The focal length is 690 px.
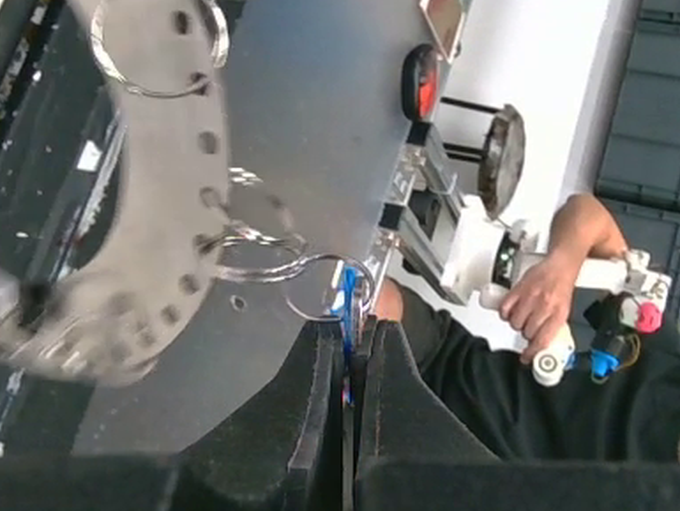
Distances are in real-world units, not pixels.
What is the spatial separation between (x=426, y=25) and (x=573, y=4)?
71.22 inches

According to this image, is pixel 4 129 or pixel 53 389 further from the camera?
pixel 53 389

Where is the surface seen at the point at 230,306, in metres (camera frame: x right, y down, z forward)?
(-0.086, 0.041, 0.560)

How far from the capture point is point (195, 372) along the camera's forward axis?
20.99 inches

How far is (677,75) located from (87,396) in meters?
2.32

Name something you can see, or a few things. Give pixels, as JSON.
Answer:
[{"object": "large grey keyring", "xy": [163, 195]}, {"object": "blue-headed key", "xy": [345, 292]}]

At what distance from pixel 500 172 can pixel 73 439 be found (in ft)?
6.03

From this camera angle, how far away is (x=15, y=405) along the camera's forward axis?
14.88 inches

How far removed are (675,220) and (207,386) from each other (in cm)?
197.1

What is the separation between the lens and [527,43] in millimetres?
2394

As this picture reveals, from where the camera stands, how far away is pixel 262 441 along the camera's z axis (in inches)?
3.25

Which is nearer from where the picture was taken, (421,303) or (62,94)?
(62,94)

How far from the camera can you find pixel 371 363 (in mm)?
113

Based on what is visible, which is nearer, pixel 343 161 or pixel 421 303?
pixel 343 161

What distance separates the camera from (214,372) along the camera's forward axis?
56.1 cm

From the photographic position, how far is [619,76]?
7.562 feet

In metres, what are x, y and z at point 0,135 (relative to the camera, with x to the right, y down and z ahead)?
(-0.160, -0.057, 0.336)

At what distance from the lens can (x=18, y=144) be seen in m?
0.34
